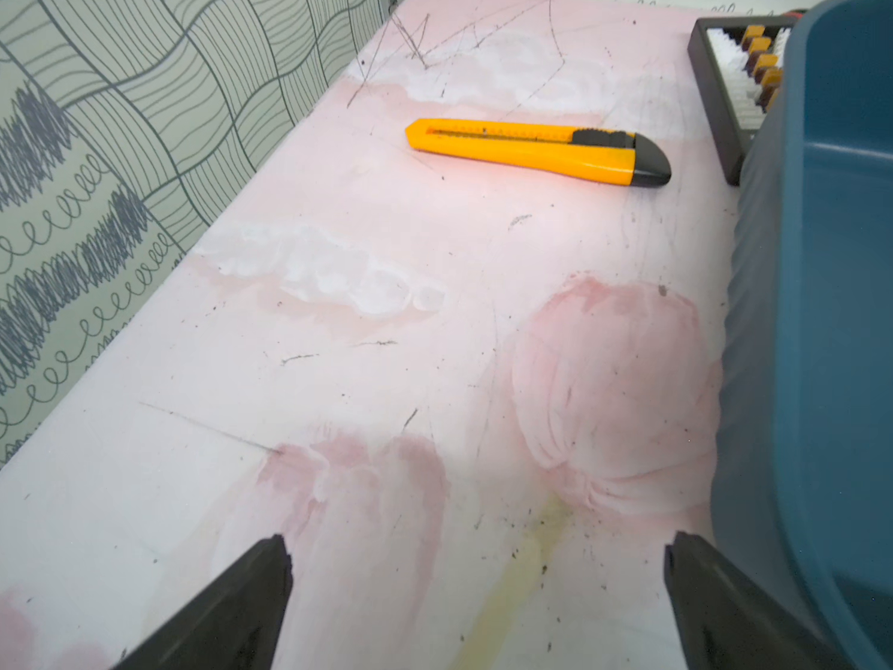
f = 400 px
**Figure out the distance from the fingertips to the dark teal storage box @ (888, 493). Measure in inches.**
5.8 in

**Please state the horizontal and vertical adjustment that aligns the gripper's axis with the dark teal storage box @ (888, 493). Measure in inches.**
5.6 in to the right, 0.8 in down

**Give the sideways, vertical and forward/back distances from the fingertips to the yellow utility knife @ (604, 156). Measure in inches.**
2.7 in to the right, 2.7 in up, 7.1 in forward

